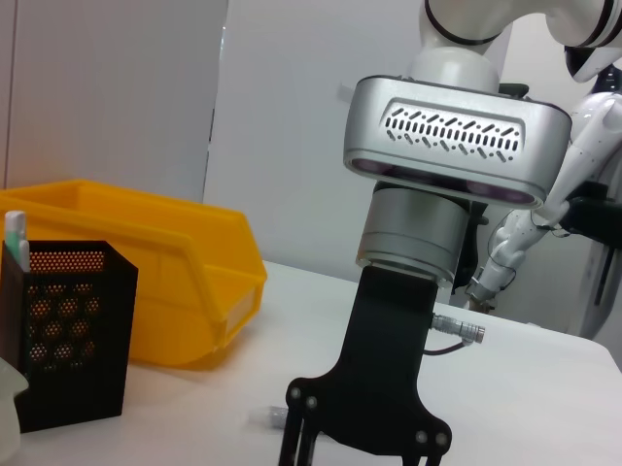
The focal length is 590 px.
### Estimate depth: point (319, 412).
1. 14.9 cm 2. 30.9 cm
2. 30.9 cm

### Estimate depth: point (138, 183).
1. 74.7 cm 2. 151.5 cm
1. 74.7 cm

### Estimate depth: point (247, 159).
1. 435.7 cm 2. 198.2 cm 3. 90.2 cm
3. 90.2 cm

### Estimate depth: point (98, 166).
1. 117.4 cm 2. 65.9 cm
2. 65.9 cm

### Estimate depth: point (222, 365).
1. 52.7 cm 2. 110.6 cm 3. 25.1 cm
1. 52.7 cm

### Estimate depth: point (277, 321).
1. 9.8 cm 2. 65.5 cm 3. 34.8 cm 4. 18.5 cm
2. 65.5 cm

